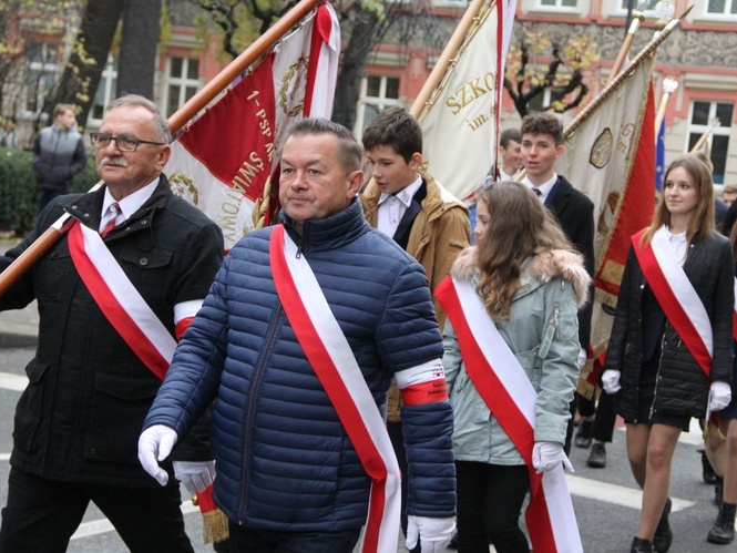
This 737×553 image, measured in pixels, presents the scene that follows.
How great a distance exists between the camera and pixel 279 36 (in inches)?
211

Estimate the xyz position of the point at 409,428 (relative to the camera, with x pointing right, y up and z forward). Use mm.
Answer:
(110, -407, 3579)

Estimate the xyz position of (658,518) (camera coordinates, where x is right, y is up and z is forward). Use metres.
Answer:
(1.32, -1.10, 6.07)

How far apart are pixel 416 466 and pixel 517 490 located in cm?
136

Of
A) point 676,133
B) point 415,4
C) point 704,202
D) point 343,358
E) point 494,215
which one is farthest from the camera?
point 676,133

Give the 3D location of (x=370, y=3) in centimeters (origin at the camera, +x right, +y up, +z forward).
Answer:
(3, 409, 2008)

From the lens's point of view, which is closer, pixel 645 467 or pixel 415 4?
pixel 645 467

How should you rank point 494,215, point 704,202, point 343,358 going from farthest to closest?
1. point 704,202
2. point 494,215
3. point 343,358

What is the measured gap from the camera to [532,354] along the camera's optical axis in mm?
4893

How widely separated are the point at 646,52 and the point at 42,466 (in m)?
5.59

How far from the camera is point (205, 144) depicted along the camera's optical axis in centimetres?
537

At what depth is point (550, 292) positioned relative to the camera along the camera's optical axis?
4.85m

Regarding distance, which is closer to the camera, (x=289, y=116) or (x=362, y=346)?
(x=362, y=346)

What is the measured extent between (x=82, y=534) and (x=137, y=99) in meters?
2.61

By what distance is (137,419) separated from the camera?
3.95 metres

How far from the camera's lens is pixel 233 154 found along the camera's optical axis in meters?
5.49

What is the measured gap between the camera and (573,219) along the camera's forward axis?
262 inches

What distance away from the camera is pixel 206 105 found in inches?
204

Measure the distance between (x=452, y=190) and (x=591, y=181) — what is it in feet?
5.64

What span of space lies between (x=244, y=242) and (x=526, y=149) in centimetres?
321

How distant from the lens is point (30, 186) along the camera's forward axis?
748 inches

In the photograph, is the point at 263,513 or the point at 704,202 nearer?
the point at 263,513

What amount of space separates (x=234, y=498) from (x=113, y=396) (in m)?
0.59
